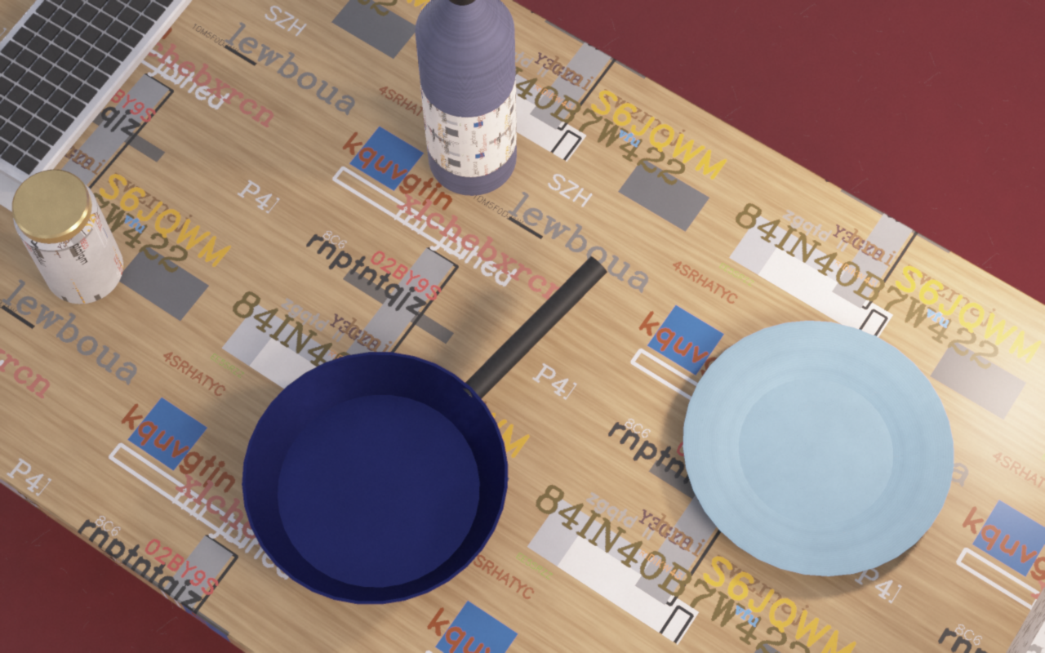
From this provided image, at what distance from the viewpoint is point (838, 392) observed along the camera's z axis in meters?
1.766

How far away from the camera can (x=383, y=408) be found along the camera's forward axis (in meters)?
1.761

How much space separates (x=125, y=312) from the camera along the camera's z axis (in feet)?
5.925

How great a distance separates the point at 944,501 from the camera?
170.6 centimetres

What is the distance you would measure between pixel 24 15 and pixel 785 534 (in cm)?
92.8

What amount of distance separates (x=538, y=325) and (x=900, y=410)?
0.348 m

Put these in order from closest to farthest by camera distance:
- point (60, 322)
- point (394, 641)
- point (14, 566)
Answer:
1. point (394, 641)
2. point (60, 322)
3. point (14, 566)

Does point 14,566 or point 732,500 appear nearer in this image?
point 732,500

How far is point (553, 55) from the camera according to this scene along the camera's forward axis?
1.917 m

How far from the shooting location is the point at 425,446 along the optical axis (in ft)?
5.729

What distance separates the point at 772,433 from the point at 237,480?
49.8 cm

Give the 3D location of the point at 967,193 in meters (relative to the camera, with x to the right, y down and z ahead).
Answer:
(0.621, -0.185, 2.621)

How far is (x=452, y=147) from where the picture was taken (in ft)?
5.801

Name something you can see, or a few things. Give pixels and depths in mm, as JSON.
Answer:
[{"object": "pan", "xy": [387, 467], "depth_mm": 1738}]

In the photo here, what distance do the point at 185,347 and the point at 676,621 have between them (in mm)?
530

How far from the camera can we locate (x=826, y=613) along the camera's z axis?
168.6 centimetres

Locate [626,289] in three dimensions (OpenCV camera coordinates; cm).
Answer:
(10.0, -3.6, 181.3)

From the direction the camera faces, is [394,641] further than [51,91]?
No
